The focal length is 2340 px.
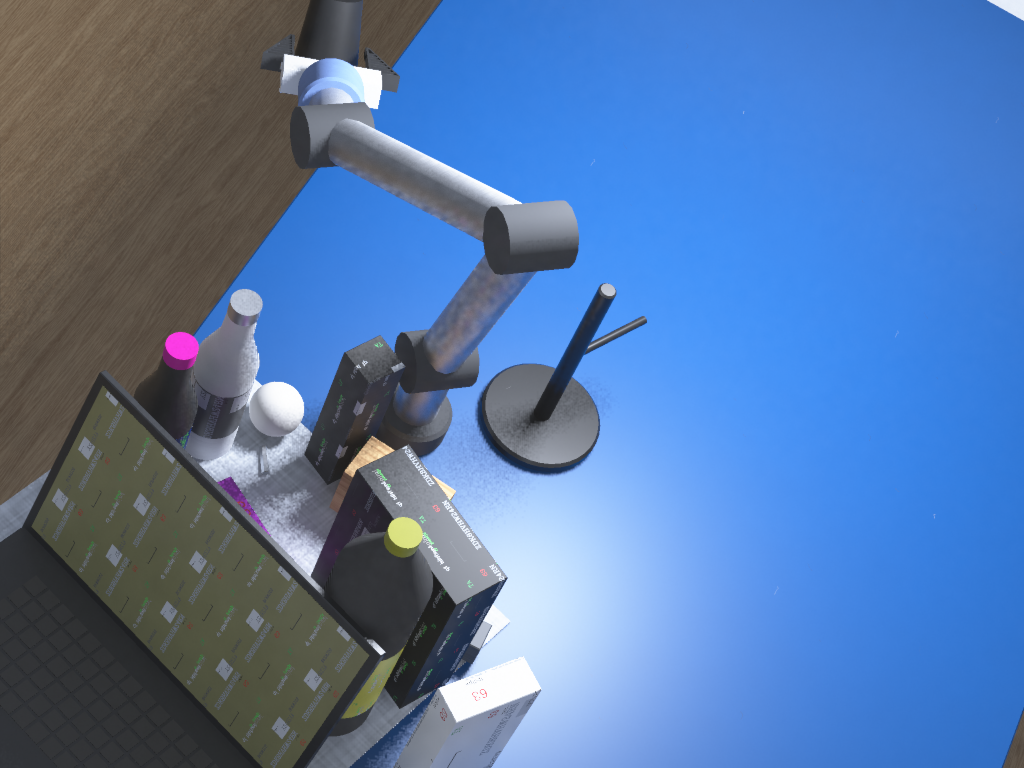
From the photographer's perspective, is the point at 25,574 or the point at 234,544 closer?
the point at 234,544

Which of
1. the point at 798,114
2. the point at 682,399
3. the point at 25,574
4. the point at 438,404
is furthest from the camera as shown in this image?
the point at 798,114

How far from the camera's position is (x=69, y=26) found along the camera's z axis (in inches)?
145.28

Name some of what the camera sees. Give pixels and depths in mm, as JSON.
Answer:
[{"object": "bottle", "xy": [225, 377], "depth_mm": 2199}]

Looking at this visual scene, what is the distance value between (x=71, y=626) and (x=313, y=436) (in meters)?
0.314

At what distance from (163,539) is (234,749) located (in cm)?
20.8

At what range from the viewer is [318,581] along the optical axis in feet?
7.397

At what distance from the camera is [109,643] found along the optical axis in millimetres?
2163

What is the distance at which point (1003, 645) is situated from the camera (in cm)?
246.4

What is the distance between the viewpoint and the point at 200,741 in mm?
2135

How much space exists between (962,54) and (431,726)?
129.8cm

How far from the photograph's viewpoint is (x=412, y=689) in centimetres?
219.3

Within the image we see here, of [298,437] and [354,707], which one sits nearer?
[354,707]

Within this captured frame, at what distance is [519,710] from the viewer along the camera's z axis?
2.101m

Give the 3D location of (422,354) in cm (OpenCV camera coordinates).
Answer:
(-8.7, -2.9, 227.3)

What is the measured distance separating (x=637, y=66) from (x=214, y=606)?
3.257 feet

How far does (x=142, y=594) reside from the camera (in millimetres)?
2140

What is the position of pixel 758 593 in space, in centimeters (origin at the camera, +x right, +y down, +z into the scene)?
(25.5, 21.6, 241.4)
